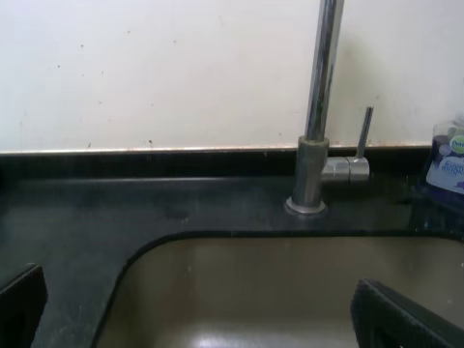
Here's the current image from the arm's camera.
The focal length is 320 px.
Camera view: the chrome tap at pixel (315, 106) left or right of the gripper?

right

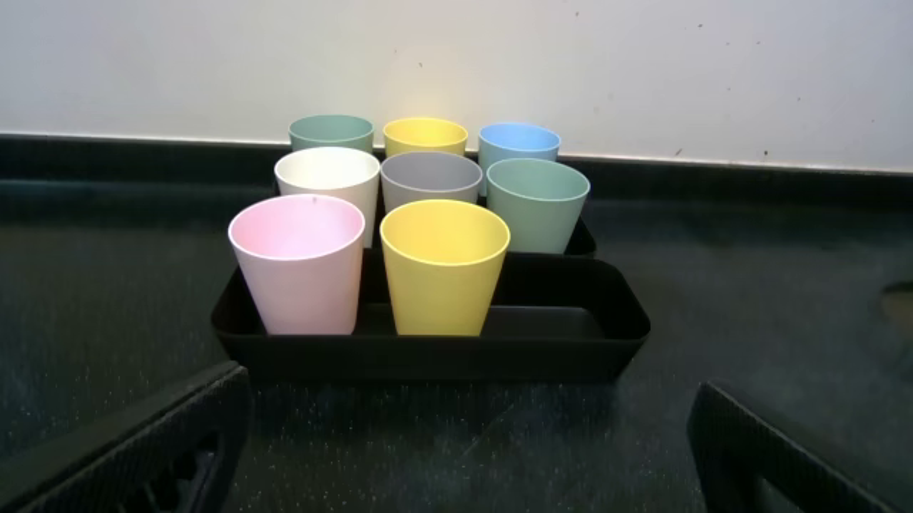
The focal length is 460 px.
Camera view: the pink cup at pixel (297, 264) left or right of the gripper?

left

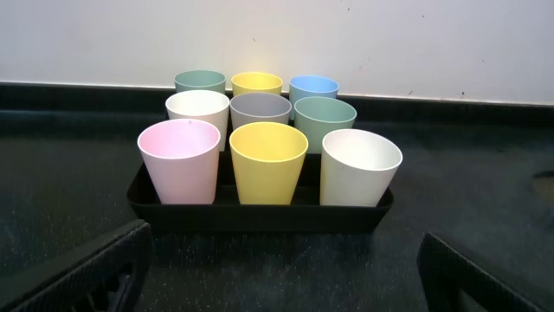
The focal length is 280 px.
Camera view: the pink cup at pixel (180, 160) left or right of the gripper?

left

